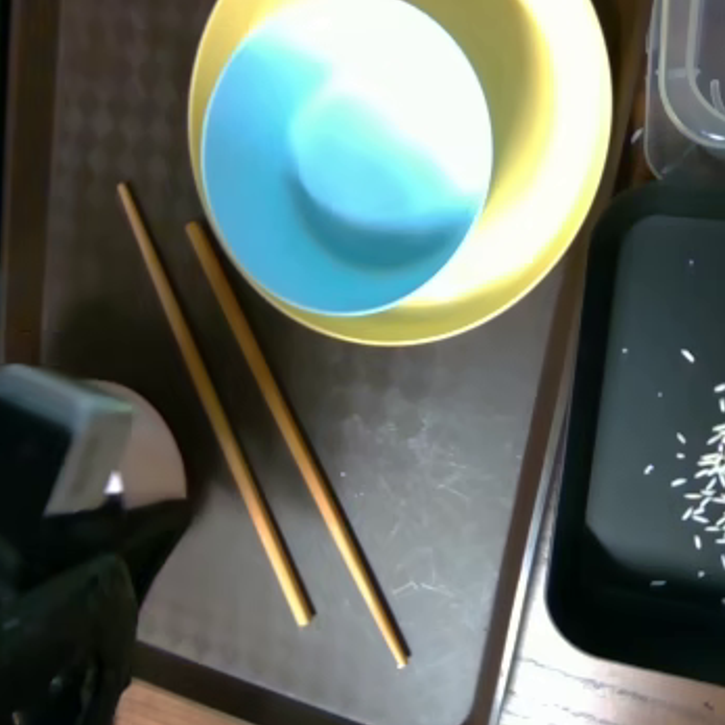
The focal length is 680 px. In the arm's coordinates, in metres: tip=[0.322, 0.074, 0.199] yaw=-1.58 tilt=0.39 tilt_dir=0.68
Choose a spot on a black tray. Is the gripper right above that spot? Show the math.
Black tray: at (677, 291)
Going straight down, the gripper lands at: (581, 391)
Offset right in the image ≈ 0.037 m
Offset up in the image ≈ 0.042 m
Image right, in the arm's axes = (cos(yaw), sin(yaw)) = (cos(-1.58), sin(-1.58)) = (-0.009, -1.000)
Image up, in the arm's axes = (-sin(yaw), cos(yaw)) = (1.000, -0.009)
Move = offset right × image right + offset up × image up = 0.037 × (-0.009, -1.000) + 0.042 × (1.000, -0.009) = (0.042, -0.037) m
Target = tip + move = (0.322, 0.074) + (0.042, -0.037) = (0.364, 0.037) m
Distance to move = √(0.042² + (-0.037)²) = 0.056 m
Lined up (within 0.02 m)? 0.056 ≥ 0.02, so no
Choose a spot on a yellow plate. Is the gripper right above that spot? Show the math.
Yellow plate: at (529, 36)
Going straight down, the gripper lands at: (581, 391)
Offset right in the image ≈ -0.024 m
Offset up in the image ≈ 0.145 m
Image right, in the arm's axes = (cos(yaw), sin(yaw)) = (cos(-1.58), sin(-1.58)) = (-0.009, -1.000)
Image up, in the arm's axes = (-sin(yaw), cos(yaw)) = (1.000, -0.009)
Move = offset right × image right + offset up × image up = -0.024 × (-0.009, -1.000) + 0.145 × (1.000, -0.009) = (0.145, 0.023) m
Target = tip + move = (0.322, 0.074) + (0.145, 0.023) = (0.467, 0.097) m
Distance to move = √(0.145² + 0.023²) = 0.147 m
Lined up (within 0.02 m)? 0.147 ≥ 0.02, so no
